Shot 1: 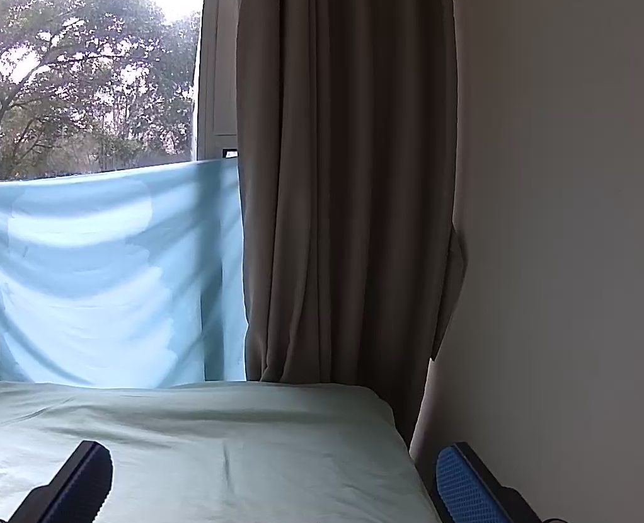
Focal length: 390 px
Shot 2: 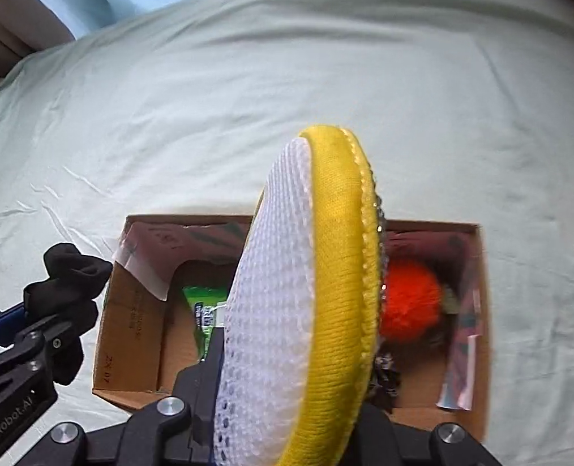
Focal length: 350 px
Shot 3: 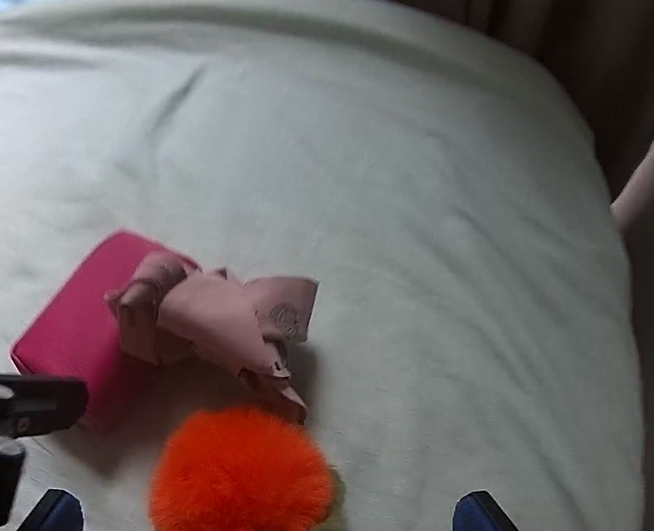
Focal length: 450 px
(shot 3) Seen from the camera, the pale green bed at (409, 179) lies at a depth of 32.5cm.
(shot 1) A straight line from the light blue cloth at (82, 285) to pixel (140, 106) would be 59.0cm long.
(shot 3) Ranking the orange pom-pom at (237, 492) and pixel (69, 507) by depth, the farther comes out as the orange pom-pom at (237, 492).
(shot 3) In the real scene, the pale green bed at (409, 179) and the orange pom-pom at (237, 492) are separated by 25.5cm, point to point.
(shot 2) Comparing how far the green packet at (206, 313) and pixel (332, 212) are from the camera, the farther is the green packet at (206, 313).
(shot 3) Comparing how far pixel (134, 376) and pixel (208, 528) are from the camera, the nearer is pixel (208, 528).
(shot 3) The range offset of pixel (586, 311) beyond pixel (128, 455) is 9.2cm.
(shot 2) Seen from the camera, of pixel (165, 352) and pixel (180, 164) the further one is pixel (180, 164).
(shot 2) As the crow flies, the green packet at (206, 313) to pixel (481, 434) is 25.5cm.
